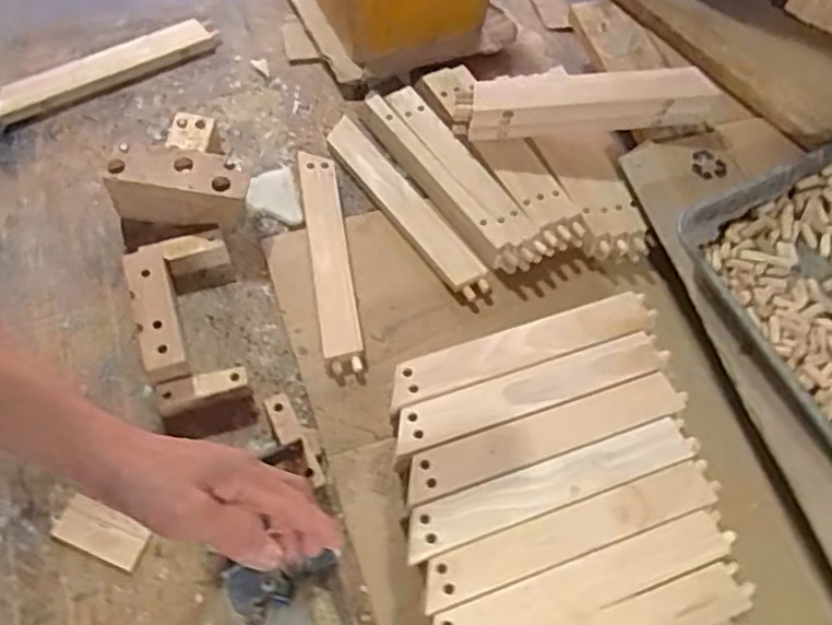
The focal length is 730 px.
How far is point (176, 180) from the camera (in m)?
0.82
